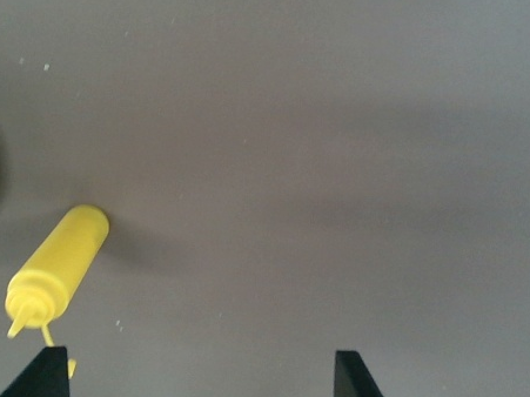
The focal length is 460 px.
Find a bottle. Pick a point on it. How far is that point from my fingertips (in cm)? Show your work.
Where the fingertips would meet: at (205, 360), depth ≈ 16.4 cm
Bottle: at (59, 264), depth ≈ 36.9 cm
Ahead = object depth - fingertip depth = 36.9 - 16.4 = 20.5 cm
Right of the fingertips ≈ -13.3 cm
Down from the fingertips ≈ -0.2 cm
Straight-line distance = sqrt(ahead^2 + right^2 + down^2) = sqrt(20.5^2 + (-13.3)^2 + (-0.2)^2) = 24.4 cm
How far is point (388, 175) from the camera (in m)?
0.464
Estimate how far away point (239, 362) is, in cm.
55.9
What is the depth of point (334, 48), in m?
0.416
